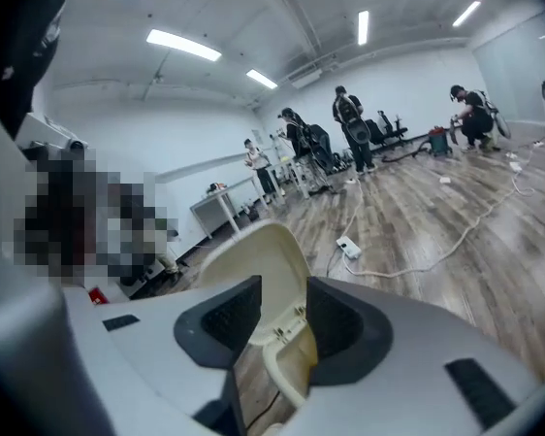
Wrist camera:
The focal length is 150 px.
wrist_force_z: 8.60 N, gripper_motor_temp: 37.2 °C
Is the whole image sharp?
No, the image is somewhat soft, and a patch on the left is pixelated.
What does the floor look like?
The floor has a brownish-grey wood-plank look.
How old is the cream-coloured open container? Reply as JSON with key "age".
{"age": "can't tell from the photo"}
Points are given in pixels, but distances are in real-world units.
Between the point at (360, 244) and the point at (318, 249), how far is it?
1.1 ft
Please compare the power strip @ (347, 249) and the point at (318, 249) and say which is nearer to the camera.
the power strip @ (347, 249)
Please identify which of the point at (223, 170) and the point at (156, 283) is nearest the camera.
the point at (156, 283)
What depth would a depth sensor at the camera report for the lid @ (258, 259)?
0.8 ft
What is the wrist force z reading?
The wrist force z reading is 8.60 N.
